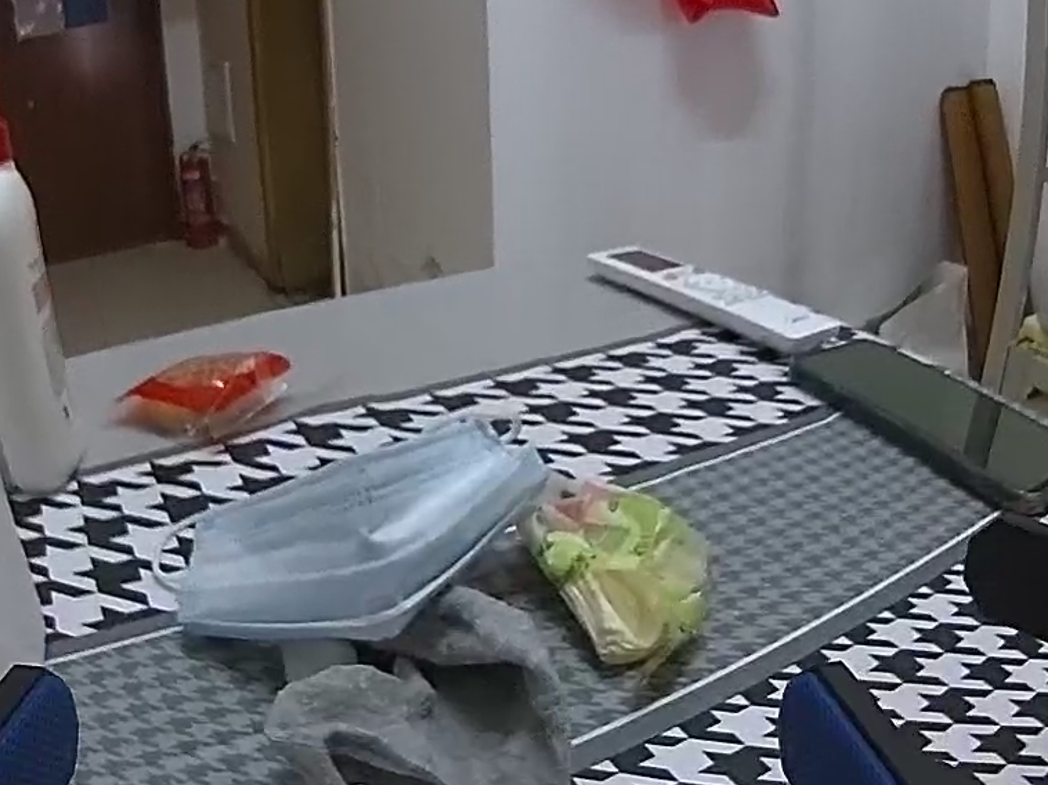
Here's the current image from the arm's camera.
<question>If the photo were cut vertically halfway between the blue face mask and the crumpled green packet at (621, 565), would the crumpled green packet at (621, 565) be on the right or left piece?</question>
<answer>right</answer>
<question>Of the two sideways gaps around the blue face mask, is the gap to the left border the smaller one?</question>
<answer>yes</answer>
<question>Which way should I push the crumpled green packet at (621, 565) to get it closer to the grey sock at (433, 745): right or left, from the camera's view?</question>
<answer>left</answer>
